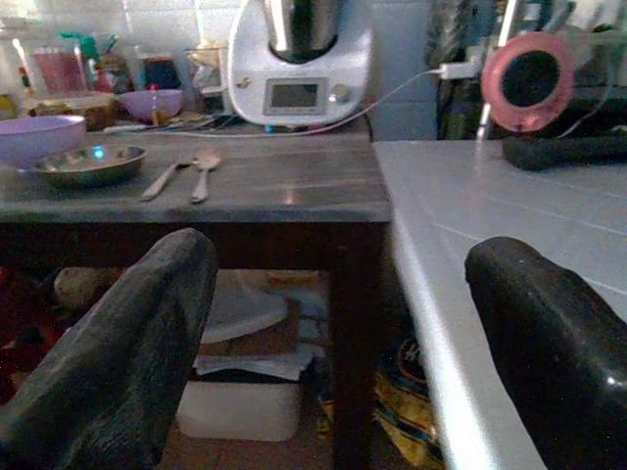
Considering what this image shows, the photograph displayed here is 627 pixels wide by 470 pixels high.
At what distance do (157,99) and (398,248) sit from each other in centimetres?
67.1

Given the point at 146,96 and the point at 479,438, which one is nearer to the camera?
the point at 479,438

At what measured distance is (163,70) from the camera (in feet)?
2.95

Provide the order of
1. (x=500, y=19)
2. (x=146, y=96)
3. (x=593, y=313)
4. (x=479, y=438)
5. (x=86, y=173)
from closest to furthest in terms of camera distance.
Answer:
(x=593, y=313)
(x=479, y=438)
(x=86, y=173)
(x=500, y=19)
(x=146, y=96)

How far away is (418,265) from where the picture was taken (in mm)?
280

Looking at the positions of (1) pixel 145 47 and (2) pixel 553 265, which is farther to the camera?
(1) pixel 145 47

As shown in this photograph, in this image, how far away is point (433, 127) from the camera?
89.8cm

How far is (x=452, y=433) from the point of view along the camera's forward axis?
0.17m

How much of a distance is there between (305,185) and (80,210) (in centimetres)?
24.6

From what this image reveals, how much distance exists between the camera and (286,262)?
1.397 ft

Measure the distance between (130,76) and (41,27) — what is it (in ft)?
0.85

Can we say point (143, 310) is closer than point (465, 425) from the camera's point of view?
Yes

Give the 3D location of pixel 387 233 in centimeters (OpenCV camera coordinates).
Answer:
(7.5, 0.5, 39.9)

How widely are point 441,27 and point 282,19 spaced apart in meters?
0.29

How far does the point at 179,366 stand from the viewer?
75 mm

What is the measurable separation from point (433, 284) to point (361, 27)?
61.1 cm

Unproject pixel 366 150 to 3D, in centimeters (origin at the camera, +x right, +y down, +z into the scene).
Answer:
(8.3, -11.9, 60.9)

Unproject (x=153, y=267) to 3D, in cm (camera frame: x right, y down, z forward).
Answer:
(-3.0, 0.7, 7.6)

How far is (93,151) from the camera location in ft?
1.80

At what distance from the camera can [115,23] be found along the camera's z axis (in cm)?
93.9

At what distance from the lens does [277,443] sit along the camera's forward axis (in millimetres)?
909

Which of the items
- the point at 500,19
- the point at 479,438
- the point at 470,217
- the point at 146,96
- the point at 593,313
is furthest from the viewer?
the point at 146,96

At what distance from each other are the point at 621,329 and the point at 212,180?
46.9 cm
